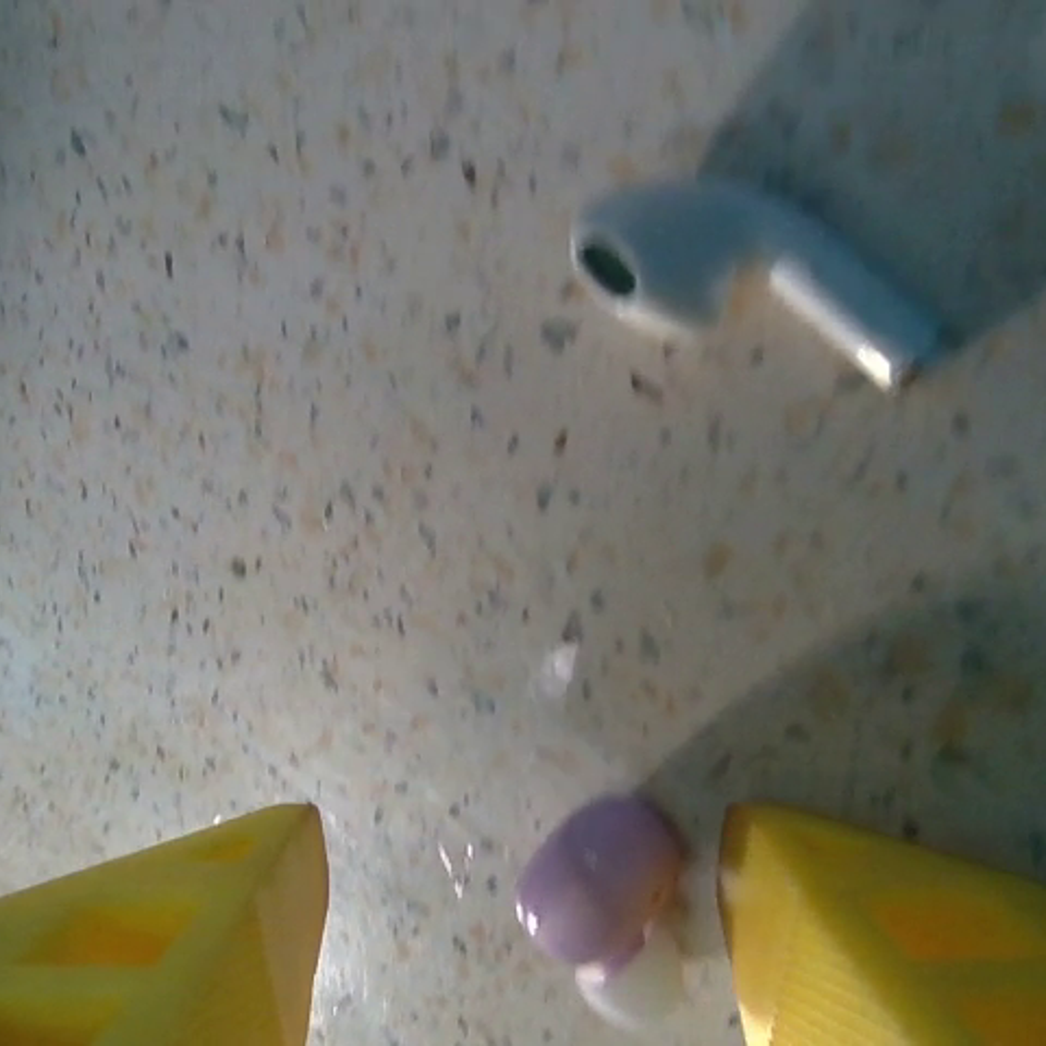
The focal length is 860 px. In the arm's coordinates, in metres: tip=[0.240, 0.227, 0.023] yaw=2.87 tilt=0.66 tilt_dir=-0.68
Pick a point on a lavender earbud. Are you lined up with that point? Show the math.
Lavender earbud: at (598, 879)
Going straight down, the gripper lands at: (571, 808)
Offset right in the picture ≈ 0.006 m
Offset up in the picture ≈ -0.006 m
Picture right, in the arm's axes = (cos(yaw), sin(yaw)) = (cos(2.87), sin(2.87)) = (-0.963, 0.268)
Picture up, in the arm's axes = (-sin(yaw), cos(yaw)) = (-0.268, -0.963)
Move = offset right * picture right + offset up * picture up = 0.006 * (-0.963, 0.268) + (-0.006) * (-0.268, -0.963) = (-0.004, 0.007) m
New position = tip + move = (0.240, 0.227) + (-0.004, 0.007) = (0.236, 0.234) m
Distance to move = sqrt((-0.004)^2 + 0.007^2) = 0.008 m
Lined up (within 0.02 m)? 0.008 < 0.02, so yes
